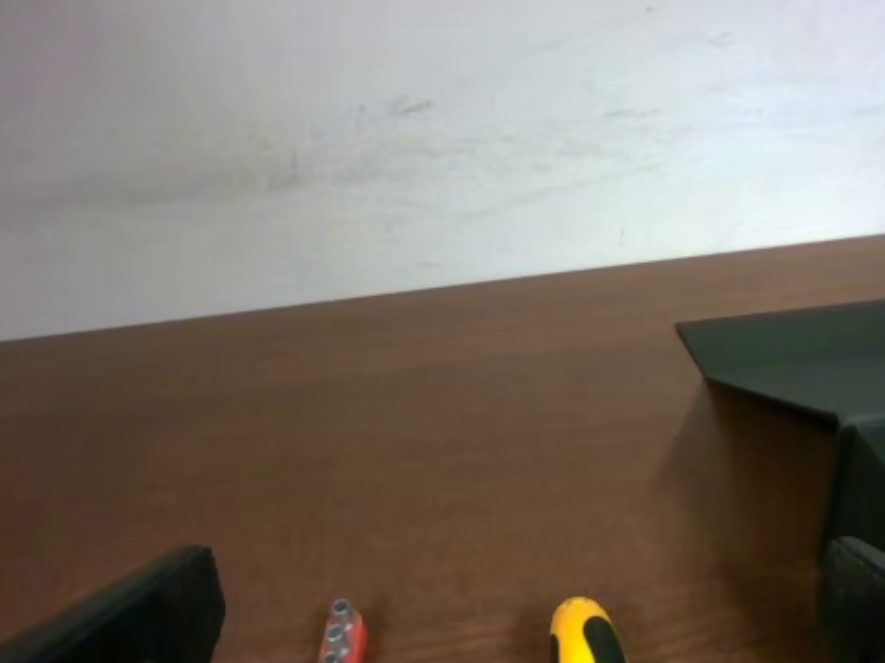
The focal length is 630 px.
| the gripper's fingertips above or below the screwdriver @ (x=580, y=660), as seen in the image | above |
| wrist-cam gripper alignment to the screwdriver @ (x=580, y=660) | right: 0.02 m, down: 0.14 m |
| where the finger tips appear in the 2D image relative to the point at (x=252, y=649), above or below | above |
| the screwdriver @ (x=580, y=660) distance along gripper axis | 0.09 m |
